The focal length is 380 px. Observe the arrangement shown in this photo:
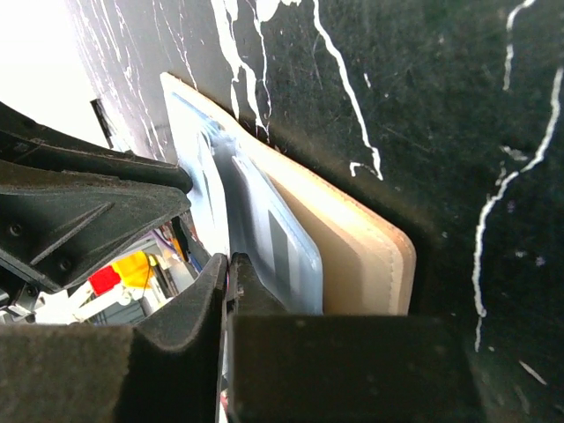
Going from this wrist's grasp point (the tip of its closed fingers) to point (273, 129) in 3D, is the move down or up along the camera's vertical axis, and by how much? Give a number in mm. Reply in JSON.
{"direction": "up", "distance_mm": 43}

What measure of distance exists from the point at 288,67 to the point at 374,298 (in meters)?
0.06

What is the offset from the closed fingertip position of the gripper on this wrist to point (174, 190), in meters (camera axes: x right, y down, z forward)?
(-0.030, -0.029, 0.030)

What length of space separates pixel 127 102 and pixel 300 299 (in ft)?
0.95

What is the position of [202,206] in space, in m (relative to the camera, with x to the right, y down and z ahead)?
(-0.040, -0.002, 0.187)

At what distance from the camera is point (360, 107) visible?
0.254 feet

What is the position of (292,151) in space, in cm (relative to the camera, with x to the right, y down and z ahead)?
(0.3, -1.7, 10.9)

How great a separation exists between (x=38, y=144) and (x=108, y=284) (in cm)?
105.3

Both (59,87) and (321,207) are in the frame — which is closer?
(321,207)

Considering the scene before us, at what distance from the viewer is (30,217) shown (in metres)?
0.16

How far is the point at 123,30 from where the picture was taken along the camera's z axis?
22.6cm

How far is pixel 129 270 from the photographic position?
1.01 meters

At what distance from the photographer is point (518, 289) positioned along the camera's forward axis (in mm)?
64

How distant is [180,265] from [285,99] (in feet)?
1.76

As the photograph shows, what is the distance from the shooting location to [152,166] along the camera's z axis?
7.35 inches

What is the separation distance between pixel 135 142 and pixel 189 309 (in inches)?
14.02

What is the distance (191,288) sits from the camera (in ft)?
0.33

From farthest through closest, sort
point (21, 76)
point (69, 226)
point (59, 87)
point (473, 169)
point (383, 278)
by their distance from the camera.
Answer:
point (59, 87), point (21, 76), point (69, 226), point (383, 278), point (473, 169)

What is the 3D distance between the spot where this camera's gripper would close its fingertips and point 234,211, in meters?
0.02

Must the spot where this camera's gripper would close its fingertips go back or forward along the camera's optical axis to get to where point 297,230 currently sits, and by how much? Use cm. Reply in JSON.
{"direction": "back", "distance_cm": 3.8}

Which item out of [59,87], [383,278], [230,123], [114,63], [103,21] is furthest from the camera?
[59,87]

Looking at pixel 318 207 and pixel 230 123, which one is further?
pixel 230 123

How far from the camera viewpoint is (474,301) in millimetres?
73

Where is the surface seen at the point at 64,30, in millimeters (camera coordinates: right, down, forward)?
(-339, -283, 566)

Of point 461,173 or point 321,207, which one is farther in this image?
point 321,207

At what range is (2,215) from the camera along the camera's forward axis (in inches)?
6.17

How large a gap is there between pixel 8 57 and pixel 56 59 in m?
0.07
